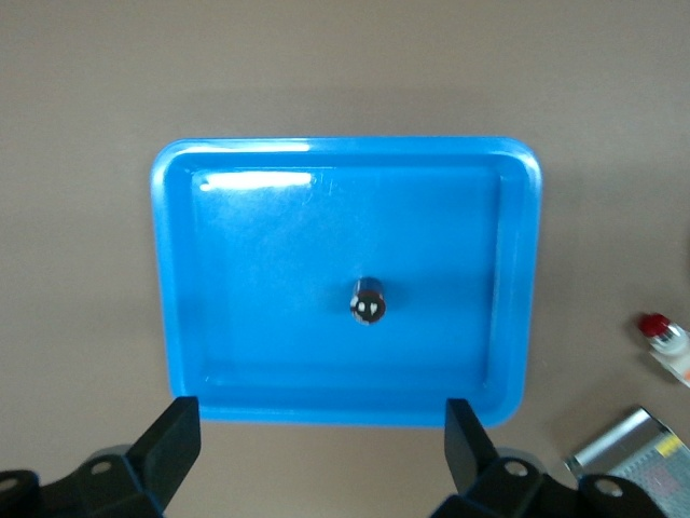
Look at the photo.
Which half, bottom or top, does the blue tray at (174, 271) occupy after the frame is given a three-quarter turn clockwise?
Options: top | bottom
bottom
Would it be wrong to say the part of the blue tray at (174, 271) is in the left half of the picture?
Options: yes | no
no
